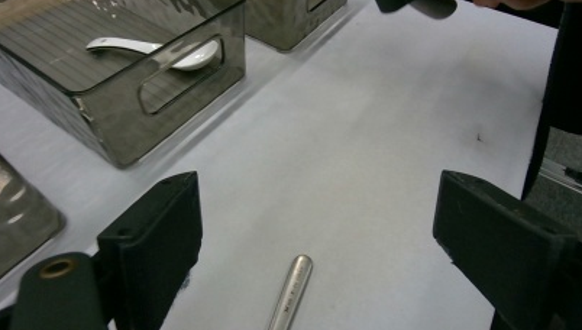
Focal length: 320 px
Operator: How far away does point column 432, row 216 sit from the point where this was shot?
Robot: 23.8 cm
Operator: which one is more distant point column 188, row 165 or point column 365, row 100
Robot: point column 365, row 100
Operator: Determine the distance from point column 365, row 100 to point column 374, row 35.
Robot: 11.7 cm
